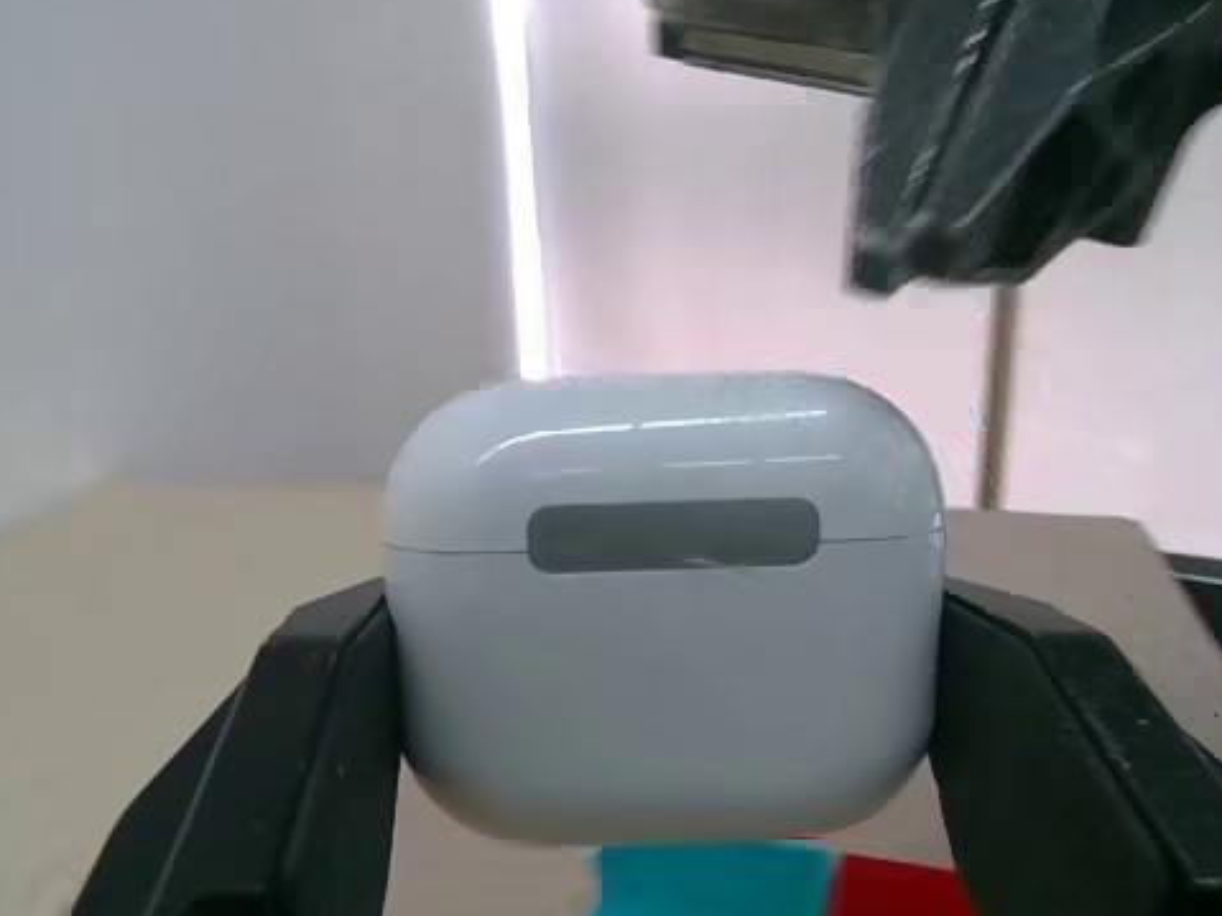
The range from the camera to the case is 87 mm.
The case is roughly 48 mm across.
